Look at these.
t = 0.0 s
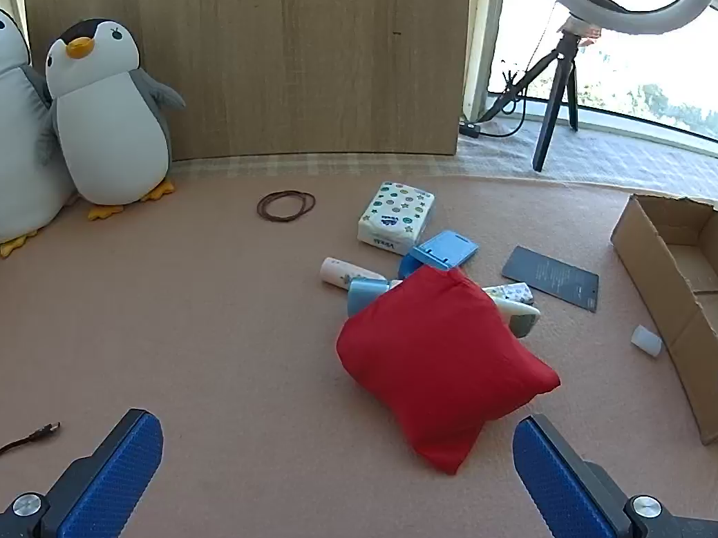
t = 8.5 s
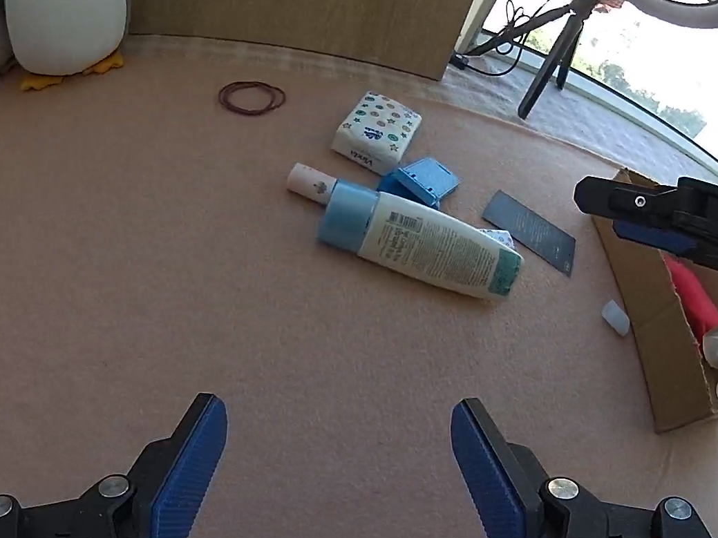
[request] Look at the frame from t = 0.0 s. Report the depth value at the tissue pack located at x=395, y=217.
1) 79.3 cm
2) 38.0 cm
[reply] 2
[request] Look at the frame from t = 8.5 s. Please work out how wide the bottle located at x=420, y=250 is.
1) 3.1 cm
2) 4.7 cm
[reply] 2
